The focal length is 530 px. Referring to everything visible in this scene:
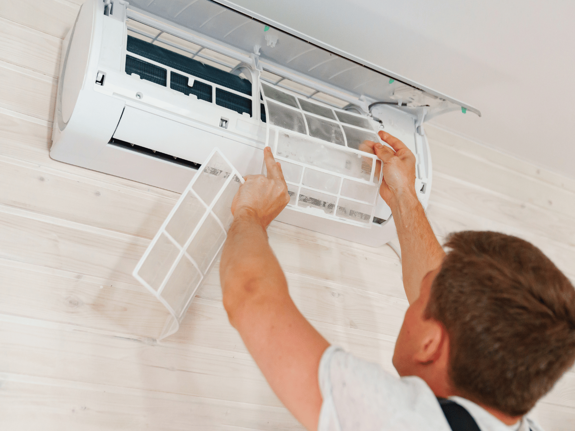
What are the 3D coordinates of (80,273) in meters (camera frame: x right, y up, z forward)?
(-0.40, -0.11, 1.05)

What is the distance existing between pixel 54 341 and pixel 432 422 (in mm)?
720

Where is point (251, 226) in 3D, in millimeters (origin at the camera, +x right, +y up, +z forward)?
(-57, -18, 862)

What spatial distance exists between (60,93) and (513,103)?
1.23 m

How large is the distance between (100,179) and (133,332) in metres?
0.32

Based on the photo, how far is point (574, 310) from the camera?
0.65 metres

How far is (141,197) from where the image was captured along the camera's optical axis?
1.15 meters

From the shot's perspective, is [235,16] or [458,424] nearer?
[458,424]

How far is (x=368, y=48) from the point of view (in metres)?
1.41

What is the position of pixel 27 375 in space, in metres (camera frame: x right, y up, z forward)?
(-0.45, -0.28, 0.95)

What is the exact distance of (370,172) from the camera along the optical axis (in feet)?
3.72

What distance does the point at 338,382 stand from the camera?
0.61 metres

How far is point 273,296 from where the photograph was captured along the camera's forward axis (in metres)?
0.70

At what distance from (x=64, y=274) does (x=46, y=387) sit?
207mm

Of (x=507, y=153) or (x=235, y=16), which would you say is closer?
(x=235, y=16)

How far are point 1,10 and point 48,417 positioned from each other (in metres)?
0.83

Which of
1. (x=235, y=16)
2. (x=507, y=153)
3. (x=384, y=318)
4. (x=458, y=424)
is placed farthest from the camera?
(x=507, y=153)

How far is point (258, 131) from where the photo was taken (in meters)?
1.05

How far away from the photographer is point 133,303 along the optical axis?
42.4 inches

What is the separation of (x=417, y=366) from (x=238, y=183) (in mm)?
458

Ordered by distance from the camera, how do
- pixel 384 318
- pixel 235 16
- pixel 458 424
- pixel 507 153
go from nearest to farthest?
pixel 458 424
pixel 235 16
pixel 384 318
pixel 507 153

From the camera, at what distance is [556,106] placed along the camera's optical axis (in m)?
1.55

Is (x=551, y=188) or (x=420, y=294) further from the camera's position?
(x=551, y=188)
